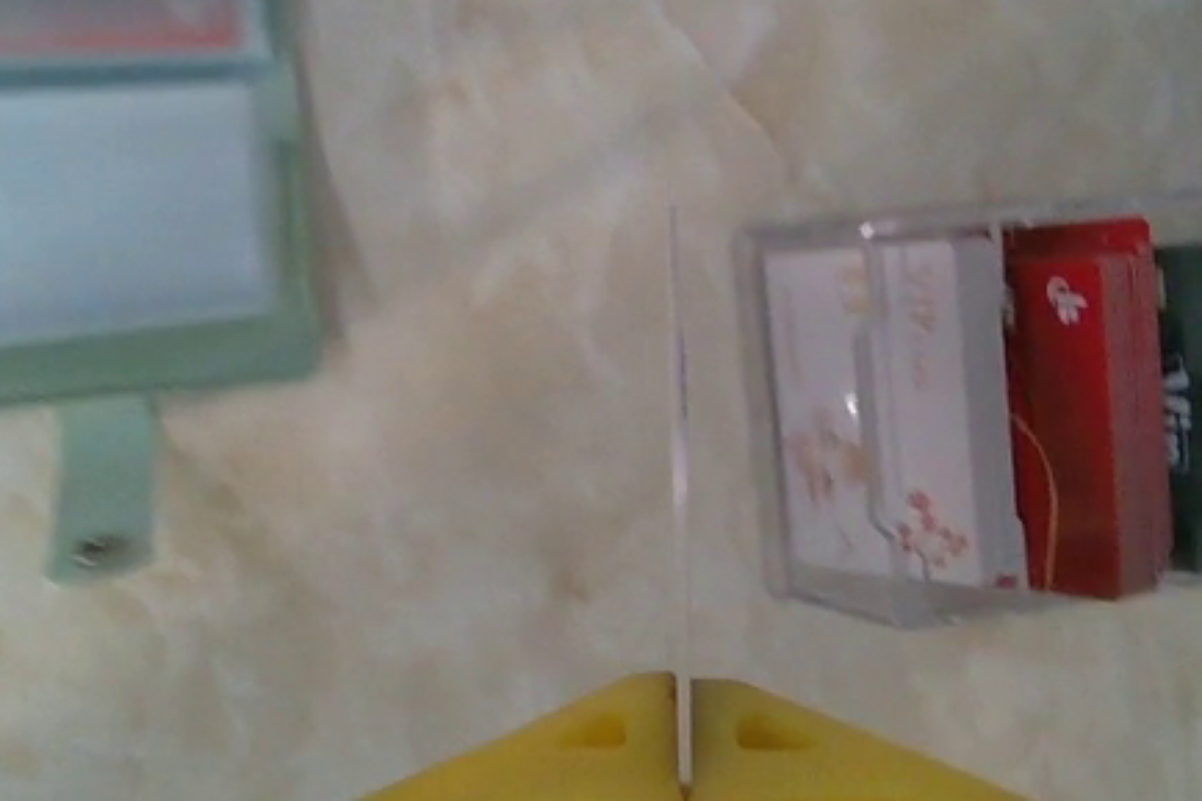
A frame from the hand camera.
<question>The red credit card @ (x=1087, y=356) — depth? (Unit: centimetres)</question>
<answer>Roughly 26cm</answer>
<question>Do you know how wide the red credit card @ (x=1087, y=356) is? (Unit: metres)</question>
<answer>Roughly 0.04m</answer>
